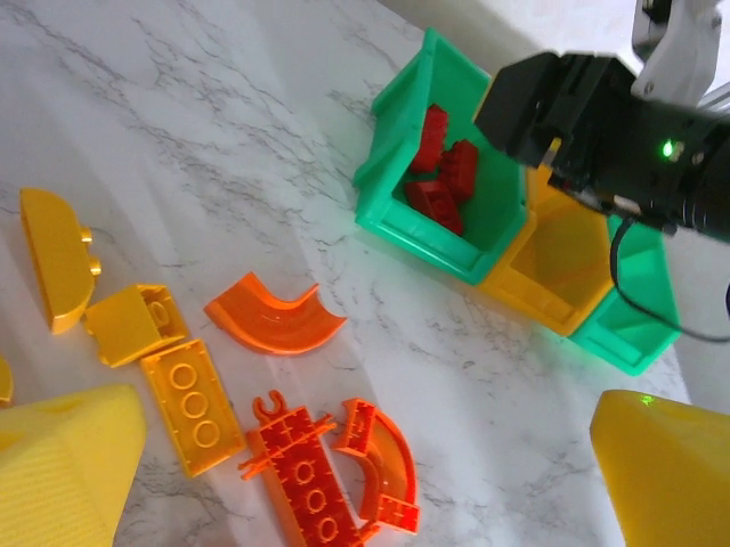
<question>Depth of the small yellow block at (130, 325) from the viewer? (in inches)</question>
<answer>The range from the camera to the small yellow block at (130, 325) is 8.4 in.</answer>
<question>What's the distance to the long red-orange brick at (302, 473) from the camera position? (in inches)</question>
<answer>The camera sees the long red-orange brick at (302, 473) at a depth of 9.5 in.</answer>
<question>please estimate depth for the yellow half-round brick at (51, 268)
(in inches)</question>
<answer>The yellow half-round brick at (51, 268) has a depth from the camera of 7.8 in.</answer>
<question>From where this photo was taken, how far away is the curved orange brick at (274, 325)? (in inches)</question>
<answer>The curved orange brick at (274, 325) appears at a camera distance of 10.6 in.</answer>
<question>Estimate how far from the lens the white marble counter at (228, 138) is. (in inches)</question>
<answer>From the lens, the white marble counter at (228, 138) is about 12.3 in away.</answer>
<question>Checking: how far is point (92, 326) from the yellow half-round brick at (51, 268)? (in inches)</question>
<answer>Going straight from point (92, 326) to the yellow half-round brick at (51, 268) covers 1.3 in.</answer>
